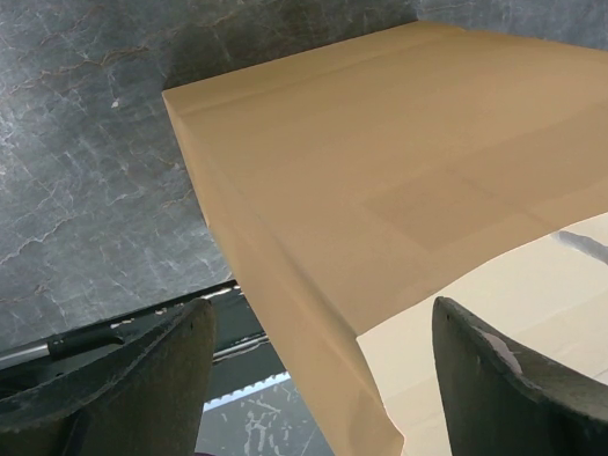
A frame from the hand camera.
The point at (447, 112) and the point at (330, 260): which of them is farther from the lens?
the point at (447, 112)

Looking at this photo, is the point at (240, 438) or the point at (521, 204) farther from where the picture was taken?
the point at (240, 438)

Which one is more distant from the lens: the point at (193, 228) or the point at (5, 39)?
the point at (193, 228)

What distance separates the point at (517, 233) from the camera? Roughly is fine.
~143 mm

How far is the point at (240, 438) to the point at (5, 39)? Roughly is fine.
~403 mm

